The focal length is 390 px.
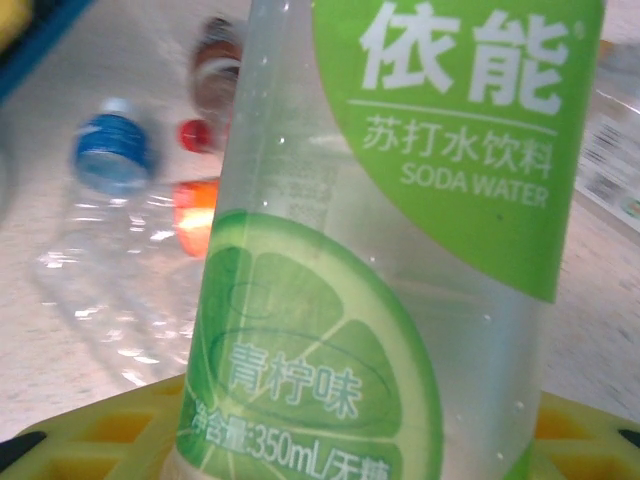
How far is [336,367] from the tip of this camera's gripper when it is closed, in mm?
51

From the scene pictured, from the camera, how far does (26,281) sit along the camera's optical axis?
361 mm

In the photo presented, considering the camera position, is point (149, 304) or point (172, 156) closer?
point (149, 304)

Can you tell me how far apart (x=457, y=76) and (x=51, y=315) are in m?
0.391

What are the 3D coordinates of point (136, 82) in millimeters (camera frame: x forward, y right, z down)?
(463, -221, -193)

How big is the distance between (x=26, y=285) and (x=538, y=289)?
1.419ft

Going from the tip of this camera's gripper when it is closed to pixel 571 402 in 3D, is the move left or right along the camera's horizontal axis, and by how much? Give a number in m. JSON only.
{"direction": "right", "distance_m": 0.045}

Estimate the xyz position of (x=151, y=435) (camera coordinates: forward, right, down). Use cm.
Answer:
(6.2, -2.7, 3.1)

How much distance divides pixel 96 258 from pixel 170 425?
9.74 inches

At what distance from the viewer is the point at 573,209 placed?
276 mm

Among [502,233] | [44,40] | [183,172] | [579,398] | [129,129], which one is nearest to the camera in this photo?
[502,233]

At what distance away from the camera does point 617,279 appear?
0.810ft

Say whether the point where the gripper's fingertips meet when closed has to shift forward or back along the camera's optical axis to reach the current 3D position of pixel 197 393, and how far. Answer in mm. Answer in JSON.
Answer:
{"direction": "back", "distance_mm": 39}

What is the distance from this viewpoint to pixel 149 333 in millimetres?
304

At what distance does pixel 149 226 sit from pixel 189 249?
35 millimetres

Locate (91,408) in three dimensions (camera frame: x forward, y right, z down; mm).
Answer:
(70, -42, 30)

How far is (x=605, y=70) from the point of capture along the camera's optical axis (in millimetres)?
222

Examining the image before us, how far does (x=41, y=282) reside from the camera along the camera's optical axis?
0.876 ft

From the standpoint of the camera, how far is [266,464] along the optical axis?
0.048 m

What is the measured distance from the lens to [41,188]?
1.366 ft

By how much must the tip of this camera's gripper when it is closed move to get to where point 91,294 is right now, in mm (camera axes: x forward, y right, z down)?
(175, -160, 0)

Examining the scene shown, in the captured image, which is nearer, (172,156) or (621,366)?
(621,366)

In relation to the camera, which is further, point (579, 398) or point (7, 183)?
point (7, 183)

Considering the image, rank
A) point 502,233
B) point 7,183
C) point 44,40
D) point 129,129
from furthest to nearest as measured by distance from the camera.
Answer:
point 44,40
point 7,183
point 129,129
point 502,233

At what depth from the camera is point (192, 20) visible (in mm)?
496

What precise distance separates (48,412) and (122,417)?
29.9cm

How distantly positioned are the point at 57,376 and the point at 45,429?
303mm
